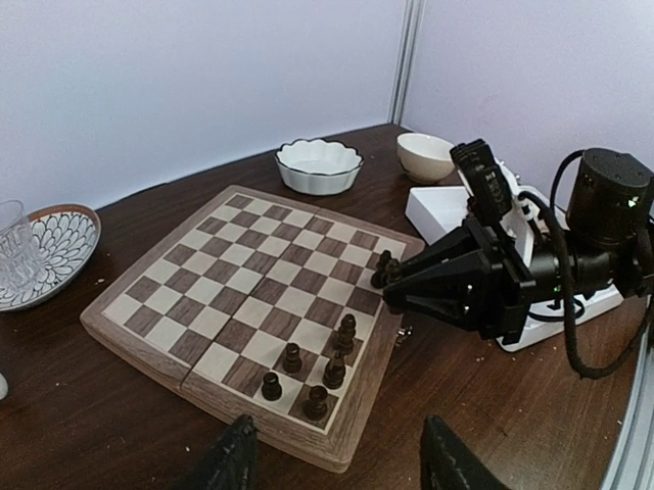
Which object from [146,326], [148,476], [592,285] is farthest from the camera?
[146,326]

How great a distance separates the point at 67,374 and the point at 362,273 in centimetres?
32.3

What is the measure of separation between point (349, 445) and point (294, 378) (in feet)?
0.230

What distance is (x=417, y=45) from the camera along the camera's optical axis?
0.758m

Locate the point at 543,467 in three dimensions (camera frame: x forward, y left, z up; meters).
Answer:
(0.228, -0.183, -0.188)

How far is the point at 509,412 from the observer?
0.272m

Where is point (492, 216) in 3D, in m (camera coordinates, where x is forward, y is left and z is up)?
(0.210, -0.102, 0.025)

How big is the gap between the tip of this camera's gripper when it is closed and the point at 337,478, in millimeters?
174

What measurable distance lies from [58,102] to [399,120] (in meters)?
0.805

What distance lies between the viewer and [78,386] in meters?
0.243

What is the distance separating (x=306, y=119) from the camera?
70.1 cm

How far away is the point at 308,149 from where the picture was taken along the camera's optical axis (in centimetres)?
58.2

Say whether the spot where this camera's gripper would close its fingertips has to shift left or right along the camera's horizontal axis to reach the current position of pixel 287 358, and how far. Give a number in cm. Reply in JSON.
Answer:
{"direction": "left", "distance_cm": 3.9}

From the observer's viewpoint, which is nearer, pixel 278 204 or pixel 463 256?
pixel 463 256

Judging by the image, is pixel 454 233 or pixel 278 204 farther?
pixel 278 204

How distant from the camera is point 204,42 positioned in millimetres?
462

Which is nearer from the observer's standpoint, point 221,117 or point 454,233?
point 454,233

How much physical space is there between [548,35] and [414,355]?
2.249 ft

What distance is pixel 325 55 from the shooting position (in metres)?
0.639

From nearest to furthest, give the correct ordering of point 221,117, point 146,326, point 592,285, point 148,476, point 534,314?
point 148,476
point 592,285
point 146,326
point 534,314
point 221,117

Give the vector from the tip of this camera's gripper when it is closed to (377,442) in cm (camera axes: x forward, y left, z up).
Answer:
(15.6, -3.2, -9.8)

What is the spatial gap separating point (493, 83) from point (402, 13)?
0.944ft

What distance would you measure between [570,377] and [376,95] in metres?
0.752

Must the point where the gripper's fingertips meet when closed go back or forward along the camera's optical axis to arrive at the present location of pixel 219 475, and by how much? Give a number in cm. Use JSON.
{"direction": "back", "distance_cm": 3.1}

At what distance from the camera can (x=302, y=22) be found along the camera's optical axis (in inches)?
21.98

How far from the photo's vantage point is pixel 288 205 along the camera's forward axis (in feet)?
1.477

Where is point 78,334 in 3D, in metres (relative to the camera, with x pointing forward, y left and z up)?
(0.285, 0.271, -0.083)
